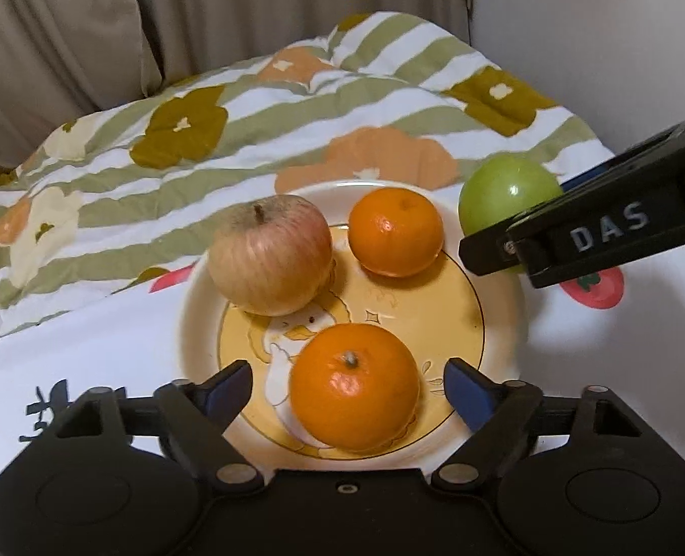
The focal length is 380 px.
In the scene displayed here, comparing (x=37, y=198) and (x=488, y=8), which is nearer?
(x=37, y=198)

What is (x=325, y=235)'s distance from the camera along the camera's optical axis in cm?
20.8

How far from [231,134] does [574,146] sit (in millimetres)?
623

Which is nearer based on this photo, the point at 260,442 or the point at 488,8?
the point at 260,442

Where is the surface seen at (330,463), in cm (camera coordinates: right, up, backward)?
(-0.6, -9.1, -16.8)

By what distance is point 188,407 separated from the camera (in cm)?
8.7

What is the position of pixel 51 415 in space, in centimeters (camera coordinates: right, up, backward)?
(-22.4, -10.5, -21.0)

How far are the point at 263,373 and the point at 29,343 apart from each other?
0.25m

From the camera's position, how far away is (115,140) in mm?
811

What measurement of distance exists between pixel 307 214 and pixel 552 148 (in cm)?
52.8

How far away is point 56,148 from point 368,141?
993mm

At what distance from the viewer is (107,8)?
639 mm

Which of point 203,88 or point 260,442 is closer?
point 260,442

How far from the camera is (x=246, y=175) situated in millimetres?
626

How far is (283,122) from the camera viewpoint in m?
0.66

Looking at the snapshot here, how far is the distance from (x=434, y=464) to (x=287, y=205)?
149 millimetres

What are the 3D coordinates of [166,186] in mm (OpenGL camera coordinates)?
(-340, 176, -655)

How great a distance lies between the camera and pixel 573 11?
2.026 ft

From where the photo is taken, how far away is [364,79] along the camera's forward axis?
0.69 metres

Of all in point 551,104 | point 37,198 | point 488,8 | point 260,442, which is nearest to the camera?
point 260,442

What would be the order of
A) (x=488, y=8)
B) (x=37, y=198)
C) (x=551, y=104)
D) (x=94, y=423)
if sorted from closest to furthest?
1. (x=94, y=423)
2. (x=551, y=104)
3. (x=37, y=198)
4. (x=488, y=8)

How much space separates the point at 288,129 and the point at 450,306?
55.3 centimetres

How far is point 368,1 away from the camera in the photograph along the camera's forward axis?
0.99m
